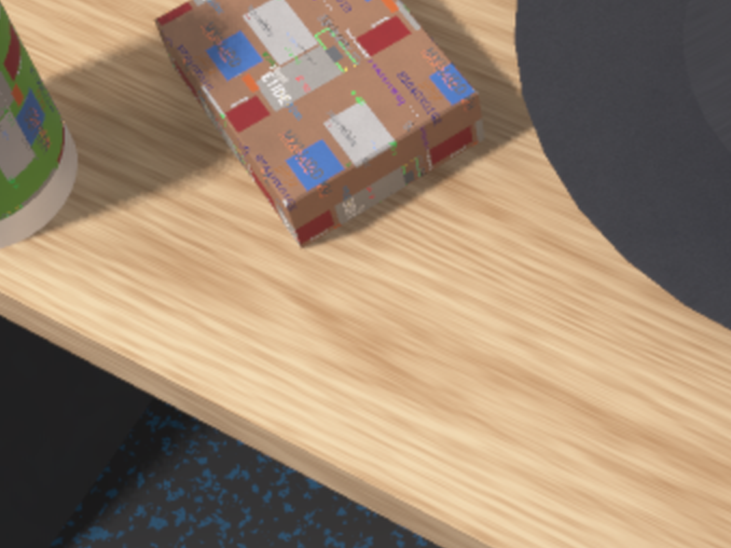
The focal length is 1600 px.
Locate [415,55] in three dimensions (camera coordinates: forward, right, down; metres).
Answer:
(0.516, 0.016, -0.071)

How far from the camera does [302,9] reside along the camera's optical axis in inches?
20.92

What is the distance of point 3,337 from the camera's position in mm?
1131

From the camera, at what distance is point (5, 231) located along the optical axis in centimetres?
52.8

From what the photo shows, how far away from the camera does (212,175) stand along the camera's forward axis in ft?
1.764

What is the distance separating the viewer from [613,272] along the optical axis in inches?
19.65

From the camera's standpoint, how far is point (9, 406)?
3.863ft

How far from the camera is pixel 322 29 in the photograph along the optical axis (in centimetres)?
52.6

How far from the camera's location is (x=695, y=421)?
472 millimetres

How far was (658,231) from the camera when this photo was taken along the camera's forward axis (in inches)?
19.14
